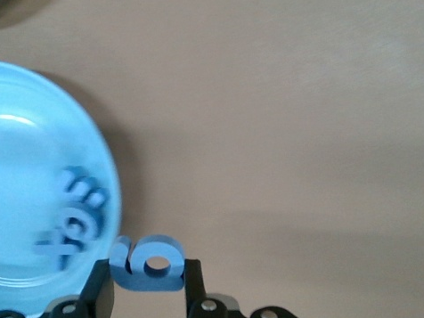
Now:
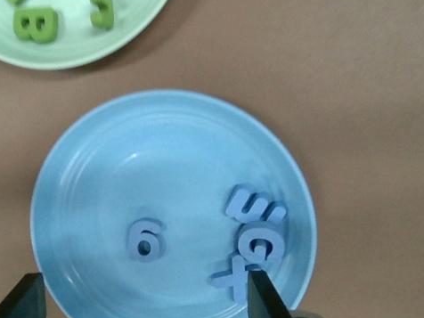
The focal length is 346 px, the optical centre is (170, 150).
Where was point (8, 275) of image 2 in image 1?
out of view
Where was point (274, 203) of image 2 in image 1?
[96, 189]
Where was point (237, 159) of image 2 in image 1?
[73, 141]
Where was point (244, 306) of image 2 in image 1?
[59, 275]
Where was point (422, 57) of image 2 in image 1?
[250, 86]
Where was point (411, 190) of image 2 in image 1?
[220, 203]
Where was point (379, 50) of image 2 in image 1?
[215, 70]
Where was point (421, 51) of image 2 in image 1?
[250, 80]
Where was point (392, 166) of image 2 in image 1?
[207, 178]
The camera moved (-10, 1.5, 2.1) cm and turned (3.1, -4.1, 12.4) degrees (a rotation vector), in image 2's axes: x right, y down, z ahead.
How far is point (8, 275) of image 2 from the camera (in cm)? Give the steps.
In image 1: out of view, so can't triangulate
Depth by eye ≈ 29.1 cm
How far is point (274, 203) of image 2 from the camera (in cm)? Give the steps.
In image 1: (96, 189)
Lens distortion: small
Corrected for the turn = (96, 189) rotated by (-3.1, 4.1, -12.4) degrees = (133, 220)
Disparity in x = 133 − 274 = -141 px
Pixels from centre = 133 − 170 = -37 px
Depth = (focal length × move right − pixels from centre × move ahead) / disparity = (346 × (-10) − (-37) × 2.1) / (-141) = (-3460 − (-77.7)) / (-141) = -3382.3 / (-141) = 24.0 cm
